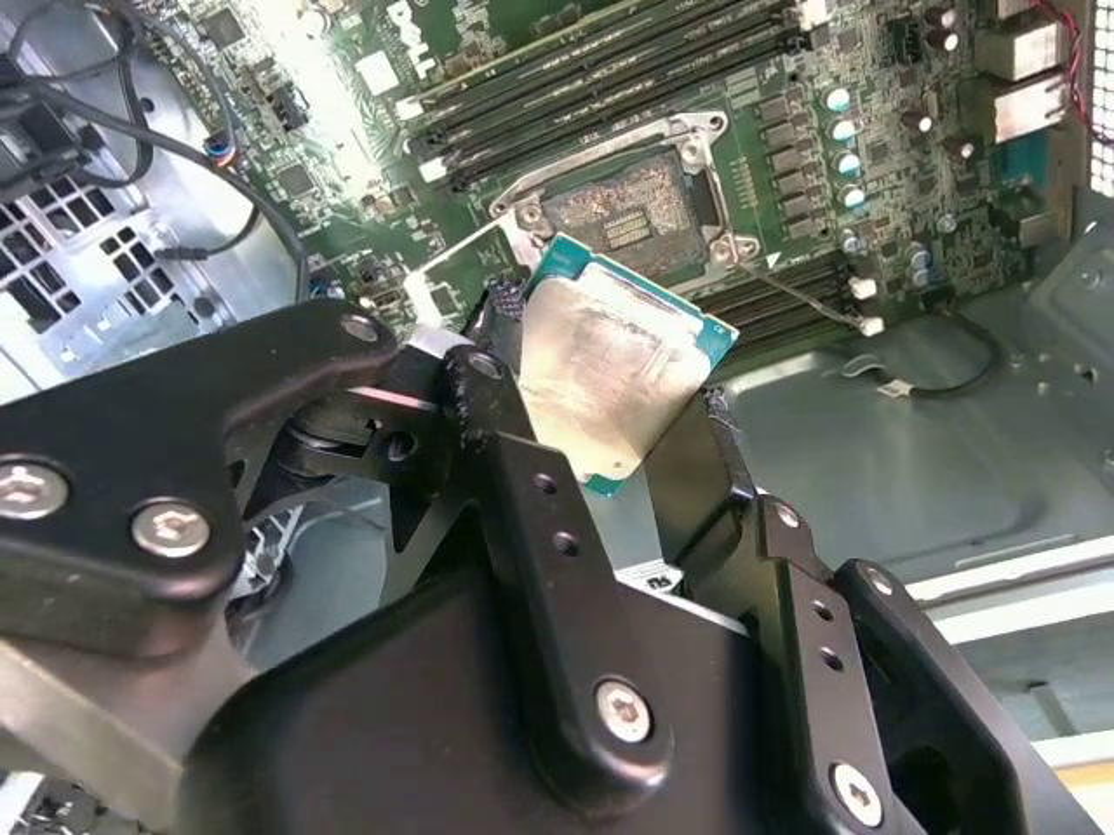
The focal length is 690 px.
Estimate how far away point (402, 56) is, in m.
0.261
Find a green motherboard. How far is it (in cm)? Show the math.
Location: (721, 143)
Edges: (253, 180), (1041, 180)
Apparent size = 1041 - 253 = 788 px
Actual size ~ 32.3 cm
Distance from the camera = focal length * actual size / apparent size = 690 * 32.3 / 788 = 28.3 cm
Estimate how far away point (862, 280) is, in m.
0.296
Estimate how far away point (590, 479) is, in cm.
16.3
